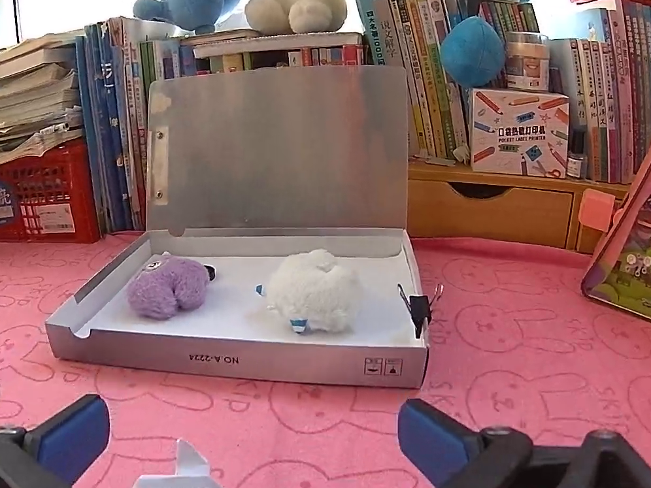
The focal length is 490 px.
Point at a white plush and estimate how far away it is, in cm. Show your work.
Position in the image: (316, 294)
Endpoints: (263, 288), (359, 292)
Apparent span = sqrt((359 - 263)^2 + (292 - 288)^2) = 96 px
Real span ≈ 8.2 cm
Depth = focal length * real span / apparent span = 490 * 8.2 / 96 = 41.9 cm
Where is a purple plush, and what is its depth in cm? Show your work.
Position in the image: (166, 291)
Endpoints: (132, 278), (205, 299)
Apparent span = sqrt((205 - 132)^2 + (299 - 278)^2) = 76 px
Real span ≈ 7.1 cm
Depth = focal length * real span / apparent span = 490 * 7.1 / 76 = 45.8 cm
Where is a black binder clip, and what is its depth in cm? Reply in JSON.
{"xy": [421, 310], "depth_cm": 35.6}
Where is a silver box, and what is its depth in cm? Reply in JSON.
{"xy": [238, 360], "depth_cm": 34.7}
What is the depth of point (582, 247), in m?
0.484
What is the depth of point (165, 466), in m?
0.279
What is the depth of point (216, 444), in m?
0.294
